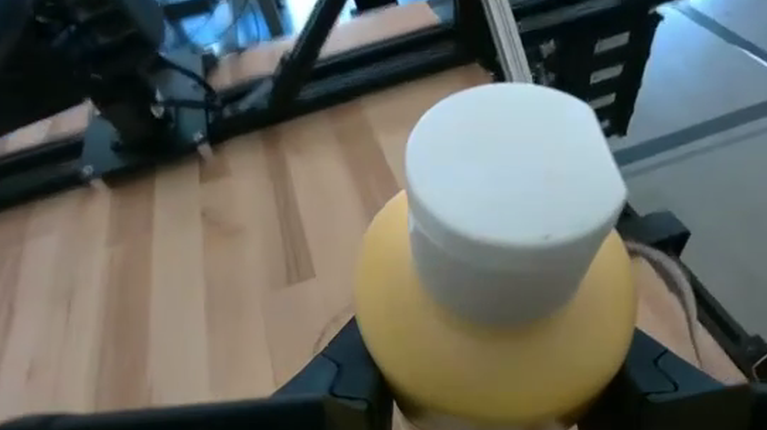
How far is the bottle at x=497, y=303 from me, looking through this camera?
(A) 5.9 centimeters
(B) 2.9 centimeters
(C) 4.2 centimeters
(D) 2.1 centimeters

(A)

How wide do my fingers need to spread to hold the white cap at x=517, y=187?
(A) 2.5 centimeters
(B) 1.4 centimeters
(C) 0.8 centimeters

(A)

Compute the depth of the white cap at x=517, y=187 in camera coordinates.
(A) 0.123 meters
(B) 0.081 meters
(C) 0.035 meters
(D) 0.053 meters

(D)

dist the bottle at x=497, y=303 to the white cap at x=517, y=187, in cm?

1.5 centimeters

